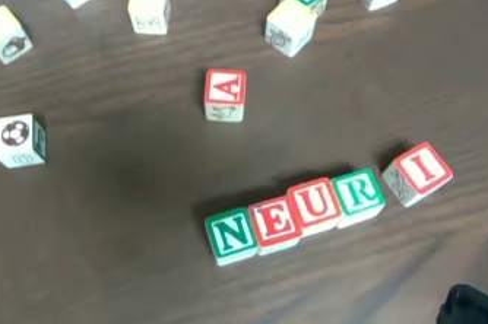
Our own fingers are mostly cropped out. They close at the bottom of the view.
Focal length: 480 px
**Question:** the cube at column 18, row 136 less than 70 cm from the end effector fingertips
Return JSON.
**Answer:** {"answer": true}

**Question:** Question for the scene: gripper goes 34 cm ahead in its facing direction — is the green block at column 228, row 226 still beyond it? Return JSON.
**Answer:** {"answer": false}

**Question:** Relative to my gripper, is the green block at column 228, row 226 on the left or the right? Return JSON.
**Answer:** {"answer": "right"}

